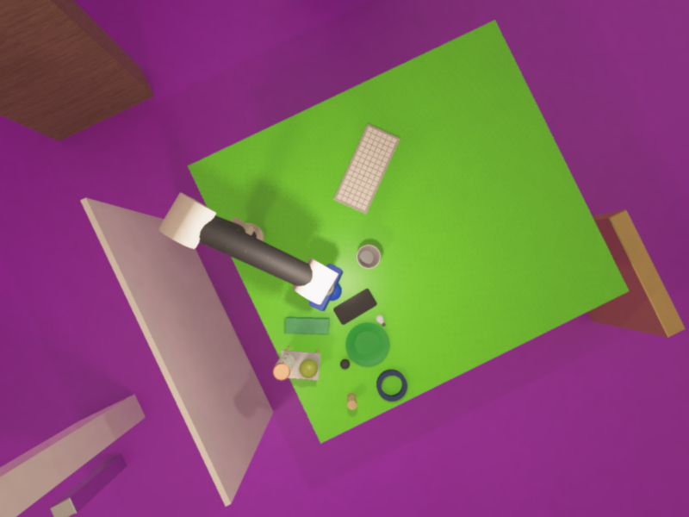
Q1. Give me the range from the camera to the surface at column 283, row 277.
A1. Close to 0.88 meters.

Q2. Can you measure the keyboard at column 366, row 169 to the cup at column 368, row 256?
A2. Approximately 0.31 meters.

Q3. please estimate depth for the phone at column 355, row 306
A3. Looks like 1.45 meters.

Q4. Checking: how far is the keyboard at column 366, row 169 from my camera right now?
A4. The depth is 1.45 meters.

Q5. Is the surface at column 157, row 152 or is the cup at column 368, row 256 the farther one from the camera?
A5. The surface at column 157, row 152 is farther.

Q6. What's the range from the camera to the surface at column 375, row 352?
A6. 1.45 meters, roughly.

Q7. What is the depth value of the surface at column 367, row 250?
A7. Roughly 1.45 meters.

